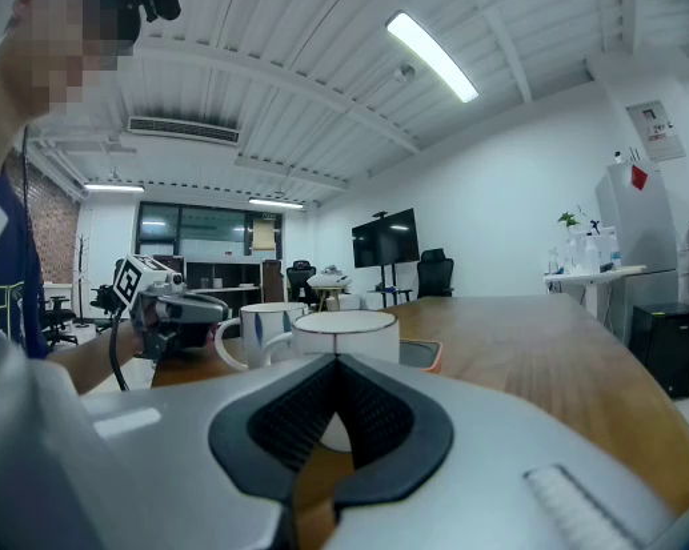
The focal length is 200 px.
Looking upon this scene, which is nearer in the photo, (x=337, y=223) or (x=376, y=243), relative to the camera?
(x=376, y=243)

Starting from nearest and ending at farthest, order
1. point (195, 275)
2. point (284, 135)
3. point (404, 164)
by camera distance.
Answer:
point (195, 275) → point (284, 135) → point (404, 164)

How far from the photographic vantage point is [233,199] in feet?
13.793

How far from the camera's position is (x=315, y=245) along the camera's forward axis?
5154 mm

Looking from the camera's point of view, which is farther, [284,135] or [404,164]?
[404,164]

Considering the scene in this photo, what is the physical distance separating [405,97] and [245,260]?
8.767 ft

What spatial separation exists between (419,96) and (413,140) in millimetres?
823

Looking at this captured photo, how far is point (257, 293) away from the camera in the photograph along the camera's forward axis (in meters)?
2.069

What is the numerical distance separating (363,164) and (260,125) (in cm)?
199.9

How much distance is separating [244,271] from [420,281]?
2.188 meters

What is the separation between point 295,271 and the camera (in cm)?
337.7

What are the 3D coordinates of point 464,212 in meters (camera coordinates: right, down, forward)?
(1.584, -0.801, 2.356)

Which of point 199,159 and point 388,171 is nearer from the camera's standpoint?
point 199,159

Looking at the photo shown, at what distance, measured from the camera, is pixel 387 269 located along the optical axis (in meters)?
3.261

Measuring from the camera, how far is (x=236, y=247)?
4464mm

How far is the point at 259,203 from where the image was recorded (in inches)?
161.18

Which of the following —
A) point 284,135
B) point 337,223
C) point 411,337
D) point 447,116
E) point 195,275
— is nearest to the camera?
point 411,337

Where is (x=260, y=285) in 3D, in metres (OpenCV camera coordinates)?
(-0.877, 0.119, 2.010)

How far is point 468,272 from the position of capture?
2.367 metres

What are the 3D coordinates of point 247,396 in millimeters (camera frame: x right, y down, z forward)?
(-38, 49, 70)

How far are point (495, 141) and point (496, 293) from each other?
6.289 feet

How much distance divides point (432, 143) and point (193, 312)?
11.587 ft

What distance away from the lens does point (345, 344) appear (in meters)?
0.110
